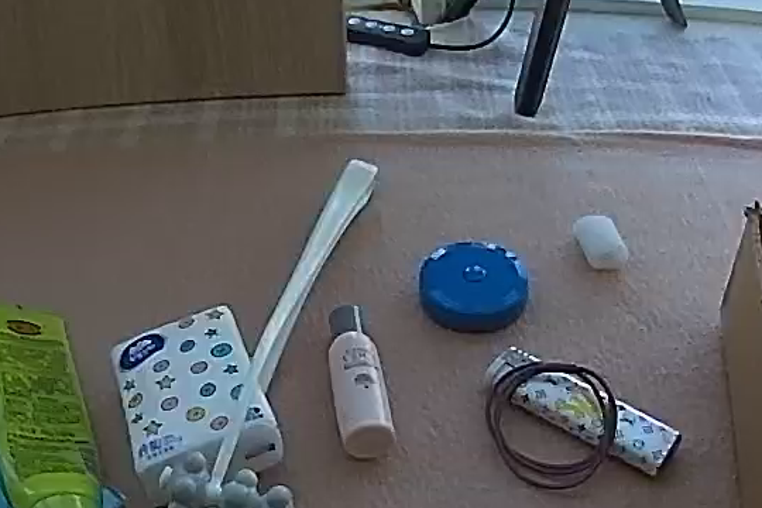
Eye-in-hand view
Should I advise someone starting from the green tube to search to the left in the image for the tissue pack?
no
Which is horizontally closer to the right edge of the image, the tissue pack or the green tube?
the tissue pack
